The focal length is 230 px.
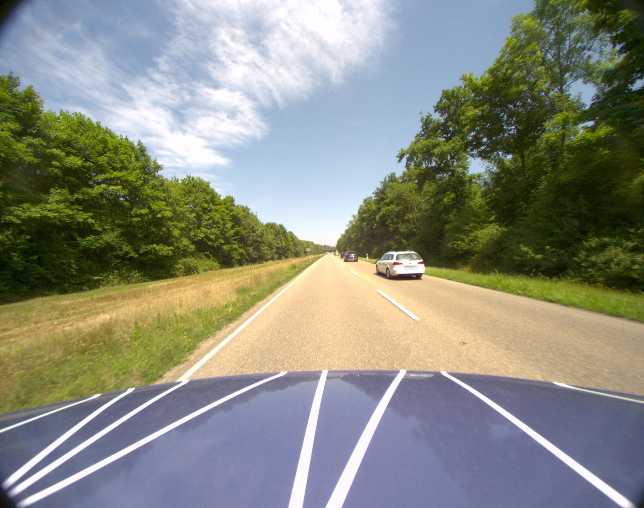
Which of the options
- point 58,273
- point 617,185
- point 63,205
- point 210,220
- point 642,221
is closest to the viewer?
point 642,221

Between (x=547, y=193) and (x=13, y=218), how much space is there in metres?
28.3

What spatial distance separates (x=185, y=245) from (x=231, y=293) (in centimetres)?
2038

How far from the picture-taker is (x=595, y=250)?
8538 mm

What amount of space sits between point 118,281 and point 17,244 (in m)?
6.96

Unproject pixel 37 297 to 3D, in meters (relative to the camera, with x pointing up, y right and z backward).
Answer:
(-2.53, -16.62, -13.80)

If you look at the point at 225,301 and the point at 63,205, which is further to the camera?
the point at 63,205

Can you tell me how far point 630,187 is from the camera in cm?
764

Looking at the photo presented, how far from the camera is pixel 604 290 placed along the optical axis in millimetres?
7912

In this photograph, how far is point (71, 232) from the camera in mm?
16887

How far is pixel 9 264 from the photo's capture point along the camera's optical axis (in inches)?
517

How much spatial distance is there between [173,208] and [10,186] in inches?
509

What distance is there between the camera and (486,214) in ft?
53.9

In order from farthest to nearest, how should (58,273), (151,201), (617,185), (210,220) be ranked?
(210,220) > (151,201) > (58,273) > (617,185)

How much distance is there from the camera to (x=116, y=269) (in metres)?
20.1

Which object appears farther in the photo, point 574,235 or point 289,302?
point 574,235

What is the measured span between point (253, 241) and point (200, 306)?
46.0 m

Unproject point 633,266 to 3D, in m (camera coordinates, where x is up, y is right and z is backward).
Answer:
(-0.40, 10.05, -7.31)

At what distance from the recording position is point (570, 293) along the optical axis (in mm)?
6398

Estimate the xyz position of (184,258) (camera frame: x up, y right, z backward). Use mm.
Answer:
(-519, -14876, -25250)

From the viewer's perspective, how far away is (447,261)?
20.0 metres

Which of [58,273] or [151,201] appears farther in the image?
[151,201]

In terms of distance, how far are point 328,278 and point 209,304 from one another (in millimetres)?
8088
